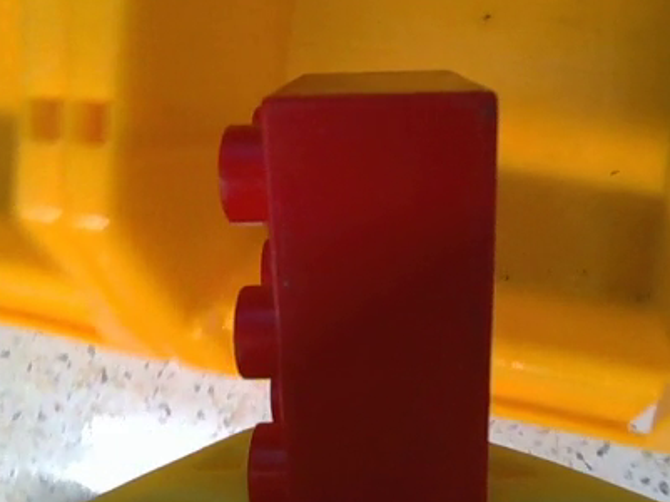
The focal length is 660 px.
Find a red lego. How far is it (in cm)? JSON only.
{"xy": [368, 169], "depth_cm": 5.3}
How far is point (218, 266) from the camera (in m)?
0.142
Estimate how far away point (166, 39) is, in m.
0.110
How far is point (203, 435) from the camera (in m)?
0.194
